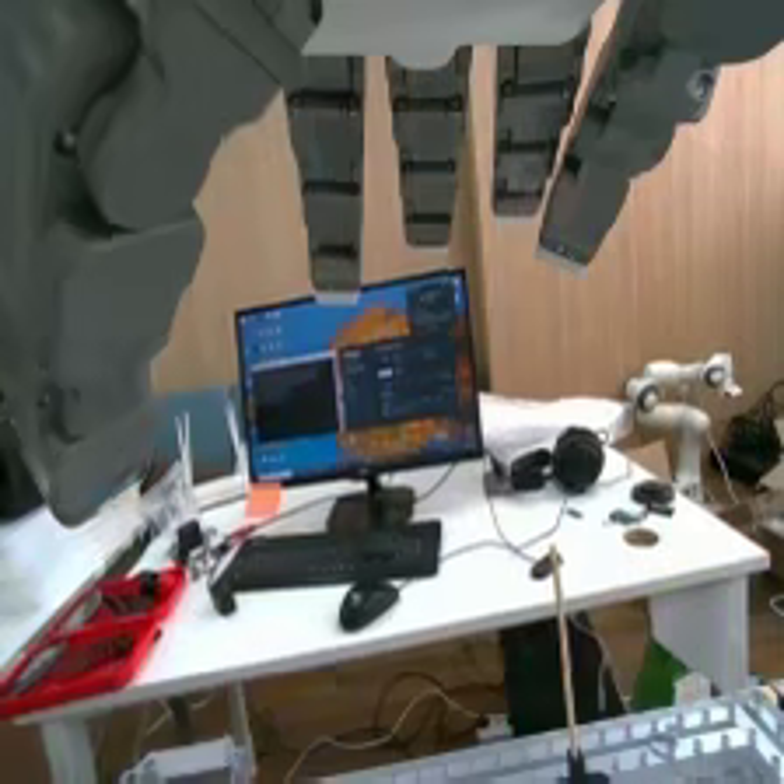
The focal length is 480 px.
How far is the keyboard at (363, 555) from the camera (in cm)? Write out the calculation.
Real size: about 43.7 cm
Opposite edges: (224, 570), (439, 548)
Apparent size = sqrt((439 - 224)^2 + (570 - 548)^2) = 216 px
Distance from the camera = focal length * real size / apparent size = 480 * 43.7 / 216 = 97.1 cm
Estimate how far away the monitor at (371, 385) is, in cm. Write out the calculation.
Real size: about 54.0 cm
Opposite edges: (242, 399), (475, 374)
Apparent size = sqrt((475 - 242)^2 + (399 - 374)^2) = 234 px
Distance from the camera = focal length * real size / apparent size = 480 * 54.0 / 234 = 110.8 cm
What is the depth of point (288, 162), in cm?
263.3
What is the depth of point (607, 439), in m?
1.137
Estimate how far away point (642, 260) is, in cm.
257.0
